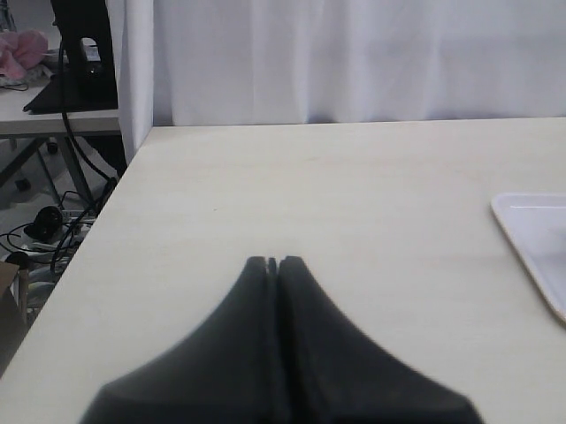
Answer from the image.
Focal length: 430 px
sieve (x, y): Not in view.
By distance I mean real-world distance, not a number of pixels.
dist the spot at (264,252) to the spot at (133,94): 14.5 inches.
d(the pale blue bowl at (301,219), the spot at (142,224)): Not in this picture.
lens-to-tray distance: 19.1 inches.
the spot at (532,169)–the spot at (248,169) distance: 15.4 inches.
